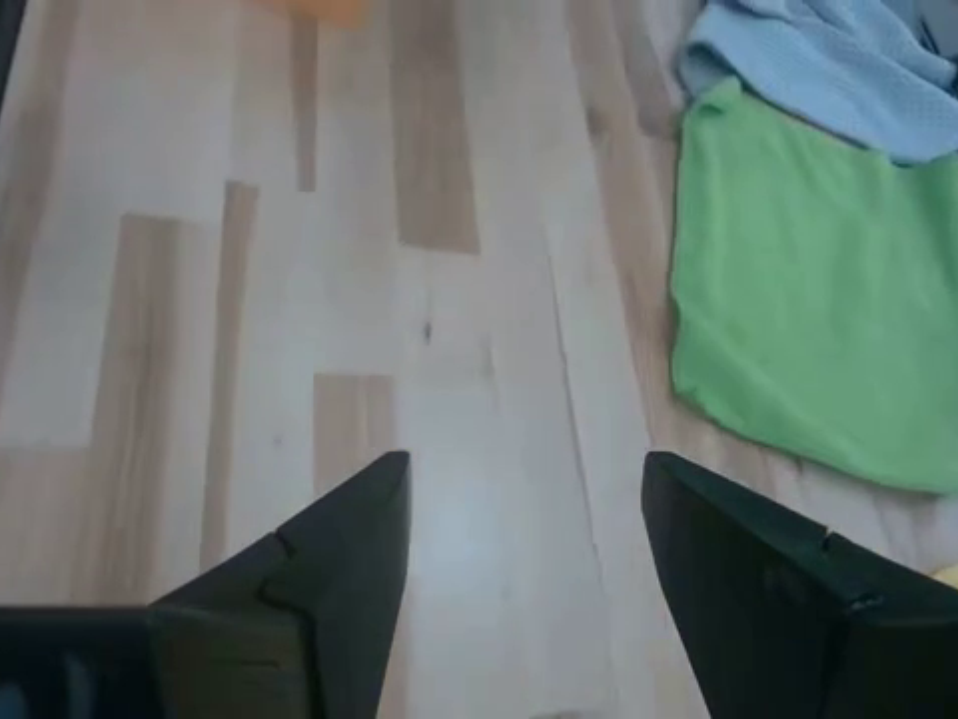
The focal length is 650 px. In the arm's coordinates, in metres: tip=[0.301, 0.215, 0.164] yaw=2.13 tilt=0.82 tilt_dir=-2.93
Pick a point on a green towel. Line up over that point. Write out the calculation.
Green towel: at (861, 296)
Spot straight below the gripper: (344, 571)
Gap right in the image ≈ 0.348 m
Gap up in the image ≈ 0.196 m
Image right, in the arm's axes = (cos(yaw), sin(yaw)) = (cos(2.13), sin(2.13)) = (-0.531, 0.848)
Image up, in the arm's axes = (-sin(yaw), cos(yaw)) = (-0.848, -0.531)
Move = gap right × image right + gap up × image up = 0.348 × (-0.531, 0.848) + 0.196 × (-0.848, -0.531) = (-0.351, 0.191) m
Target = tip + move = (0.301, 0.215) + (-0.351, 0.191) = (-0.050, 0.406) m
Distance to move = √((-0.351)² + 0.191²) = 0.400 m
Lined up before moving (within 0.02 m)? 0.400 ≥ 0.02, so no
